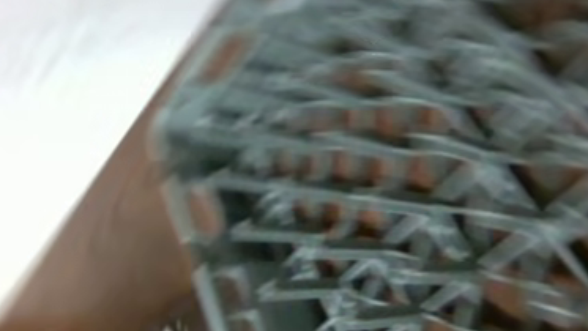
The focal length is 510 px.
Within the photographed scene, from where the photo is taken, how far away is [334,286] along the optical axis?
0.400m

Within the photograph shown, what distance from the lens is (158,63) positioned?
0.666 meters

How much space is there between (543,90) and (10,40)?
1.769 feet

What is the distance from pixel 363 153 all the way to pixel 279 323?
15.2cm

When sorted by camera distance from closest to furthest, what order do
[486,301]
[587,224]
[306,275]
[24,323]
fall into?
[587,224] → [486,301] → [306,275] → [24,323]

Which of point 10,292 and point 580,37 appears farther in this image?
point 10,292

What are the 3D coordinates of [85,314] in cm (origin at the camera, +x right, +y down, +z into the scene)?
(-32.5, 23.3, 78.4)

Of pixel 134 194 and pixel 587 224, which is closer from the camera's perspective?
pixel 587 224

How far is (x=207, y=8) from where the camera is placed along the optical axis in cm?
61.8

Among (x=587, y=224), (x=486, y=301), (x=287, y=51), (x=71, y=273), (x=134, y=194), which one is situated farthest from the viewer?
(x=71, y=273)

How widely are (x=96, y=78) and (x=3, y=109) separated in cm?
12.4

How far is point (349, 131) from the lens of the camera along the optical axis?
16.78 inches

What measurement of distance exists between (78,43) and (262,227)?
12.76 inches

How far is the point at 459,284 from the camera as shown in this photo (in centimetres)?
33.5

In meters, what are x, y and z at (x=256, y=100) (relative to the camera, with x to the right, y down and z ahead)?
(-0.037, -0.064, 0.511)

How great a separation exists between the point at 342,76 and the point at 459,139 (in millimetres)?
125

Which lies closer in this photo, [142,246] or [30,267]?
[142,246]

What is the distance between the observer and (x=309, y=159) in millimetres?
461

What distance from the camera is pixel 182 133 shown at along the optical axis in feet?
1.631

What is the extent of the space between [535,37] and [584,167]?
8.7 cm

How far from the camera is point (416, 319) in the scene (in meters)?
0.350

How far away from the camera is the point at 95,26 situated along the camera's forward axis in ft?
1.933

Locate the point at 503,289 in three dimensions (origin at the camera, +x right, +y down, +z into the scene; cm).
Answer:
(13.1, 7.7, 31.6)
